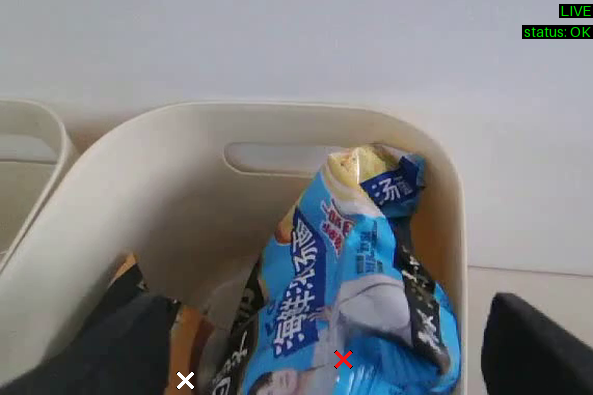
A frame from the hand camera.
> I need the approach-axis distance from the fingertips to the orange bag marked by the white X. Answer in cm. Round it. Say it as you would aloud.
nine centimetres
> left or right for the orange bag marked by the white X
left
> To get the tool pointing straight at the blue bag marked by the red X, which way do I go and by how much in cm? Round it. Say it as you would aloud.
zero centimetres right; three centimetres down
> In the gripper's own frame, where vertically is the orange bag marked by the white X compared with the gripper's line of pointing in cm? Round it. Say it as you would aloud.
nine centimetres down
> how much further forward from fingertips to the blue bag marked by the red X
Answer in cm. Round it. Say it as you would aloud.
three centimetres
